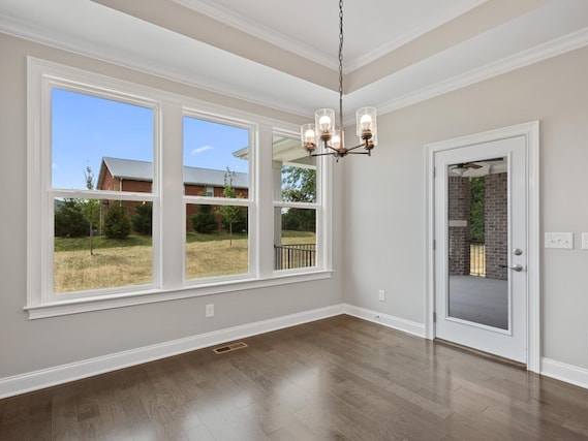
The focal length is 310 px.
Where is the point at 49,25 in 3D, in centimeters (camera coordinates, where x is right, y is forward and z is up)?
(-188, 231, 150)

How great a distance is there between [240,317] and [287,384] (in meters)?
1.15

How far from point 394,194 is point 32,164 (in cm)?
365

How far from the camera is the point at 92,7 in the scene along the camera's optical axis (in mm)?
2138

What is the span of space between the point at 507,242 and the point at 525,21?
183cm

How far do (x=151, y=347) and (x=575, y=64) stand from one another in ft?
14.4

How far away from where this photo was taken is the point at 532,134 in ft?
9.38

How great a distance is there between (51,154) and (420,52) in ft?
11.1

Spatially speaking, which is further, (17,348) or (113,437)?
(17,348)

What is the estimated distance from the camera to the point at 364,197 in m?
4.29

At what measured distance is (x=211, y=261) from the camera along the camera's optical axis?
344 cm

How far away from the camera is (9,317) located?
2.27m

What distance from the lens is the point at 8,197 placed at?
2265 millimetres

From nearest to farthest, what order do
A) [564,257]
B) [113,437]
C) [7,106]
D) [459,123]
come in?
[113,437], [7,106], [564,257], [459,123]

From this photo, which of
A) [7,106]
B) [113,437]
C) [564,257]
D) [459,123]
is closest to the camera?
[113,437]

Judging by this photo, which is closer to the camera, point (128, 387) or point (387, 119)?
point (128, 387)

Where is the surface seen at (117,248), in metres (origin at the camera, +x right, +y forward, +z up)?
(-1.65, 2.84, -0.26)

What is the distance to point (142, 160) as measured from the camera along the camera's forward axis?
118 inches

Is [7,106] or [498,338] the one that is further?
[498,338]

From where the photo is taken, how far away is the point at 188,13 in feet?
8.30

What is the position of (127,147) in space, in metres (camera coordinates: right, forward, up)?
(-1.60, 2.92, 0.70)

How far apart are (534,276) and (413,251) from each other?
1148 millimetres

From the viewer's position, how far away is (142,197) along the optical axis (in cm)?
294
